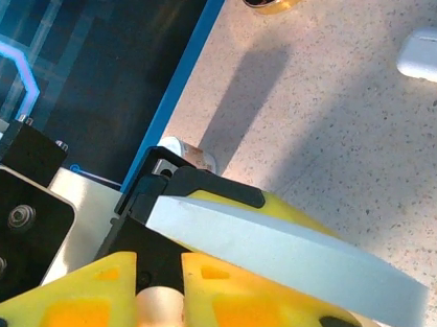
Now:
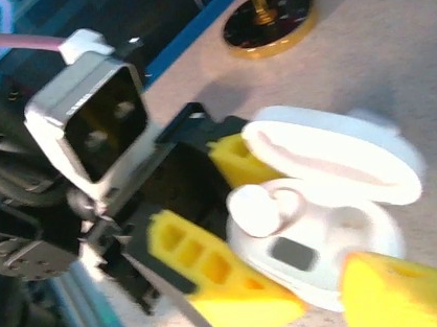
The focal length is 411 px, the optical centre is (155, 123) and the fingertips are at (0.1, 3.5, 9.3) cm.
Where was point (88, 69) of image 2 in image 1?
out of view
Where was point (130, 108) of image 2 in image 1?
[28, 212]
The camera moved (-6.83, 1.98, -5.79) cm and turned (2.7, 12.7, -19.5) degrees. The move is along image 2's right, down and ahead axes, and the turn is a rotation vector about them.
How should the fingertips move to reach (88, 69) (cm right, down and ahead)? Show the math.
In image 1: out of view, so can't triangulate
Depth by eye ≈ 17.2 cm
Right of the camera = (x − centre x) × depth / focal length = (88 − 155) × 17.2 / 411 = -2.8 cm
Down from the camera = (y − centre y) × depth / focal length = (69 − 123) × 17.2 / 411 = -2.3 cm
From the fingertips = (right, down, depth) − fingertips = (-2.8, -2.3, 17.2) − (0.1, 3.5, 9.3) = (-2.9, -5.8, 7.9) cm
If I closed now, would that point be between the fingertips? no
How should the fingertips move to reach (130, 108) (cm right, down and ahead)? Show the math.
In image 1: (28, 212)
Lens distortion: small
Corrected for the turn = (28, 212) rotated by (-2.7, -12.7, 19.5) degrees = (-111, 173)
Disparity in x = -111 − 130 = -241 px
Pixels from centre = -111 − 155 = -266 px
Depth = (focal length × move right − pixels from centre × move ahead) / disparity = (411 × (-6.83) − (-266) × (-5.79)) / (-241) = (-2807.13 − 1540.14) / (-241) = -4347.27 / (-241) = 18.0 cm
Right of the camera = (x − centre x) × depth / focal length = (130 − 155) × 18.0 / 411 = -1.1 cm
Down from the camera = (y − centre y) × depth / focal length = (108 − 123) × 18.0 / 411 = -0.7 cm
From the fingertips = (right, down, depth) − fingertips = (-1.1, -0.7, 18.0) − (0.1, 3.5, 9.3) = (-1.2, -4.2, 8.7) cm
If I closed now, would that point be between the fingertips? no
